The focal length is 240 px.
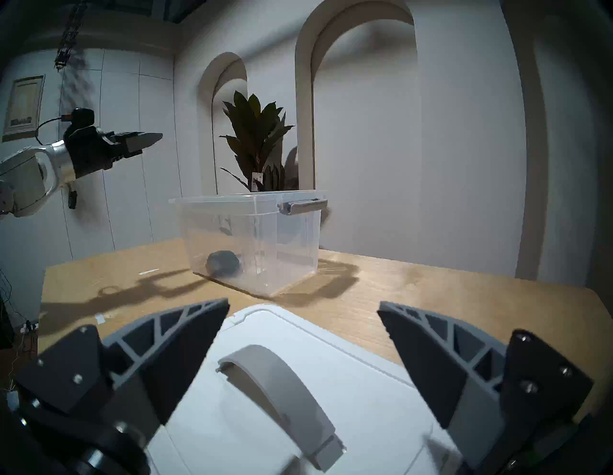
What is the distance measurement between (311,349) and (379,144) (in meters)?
1.49

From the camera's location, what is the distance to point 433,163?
1.16 m

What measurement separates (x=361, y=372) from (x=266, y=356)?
92 millimetres

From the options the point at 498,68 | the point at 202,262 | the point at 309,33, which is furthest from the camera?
the point at 309,33

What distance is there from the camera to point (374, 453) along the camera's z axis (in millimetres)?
123

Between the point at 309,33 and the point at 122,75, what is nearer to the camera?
the point at 309,33

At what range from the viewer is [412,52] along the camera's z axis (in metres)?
1.22

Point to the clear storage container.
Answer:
(286, 239)

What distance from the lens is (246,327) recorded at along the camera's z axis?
274 millimetres

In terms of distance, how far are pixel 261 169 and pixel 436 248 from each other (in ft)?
4.03

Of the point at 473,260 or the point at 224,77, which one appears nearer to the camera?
the point at 473,260

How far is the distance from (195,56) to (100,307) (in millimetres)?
2763

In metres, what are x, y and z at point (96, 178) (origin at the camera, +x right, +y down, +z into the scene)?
(-1.962, -0.539, 1.909)

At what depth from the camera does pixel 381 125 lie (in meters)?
1.43

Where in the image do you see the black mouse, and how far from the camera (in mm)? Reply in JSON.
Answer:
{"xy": [222, 262], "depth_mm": 407}

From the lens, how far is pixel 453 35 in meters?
0.93

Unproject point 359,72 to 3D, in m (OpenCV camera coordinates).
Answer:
(0.376, -1.090, 1.441)

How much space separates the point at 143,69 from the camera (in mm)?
2059

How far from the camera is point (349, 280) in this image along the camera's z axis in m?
0.42
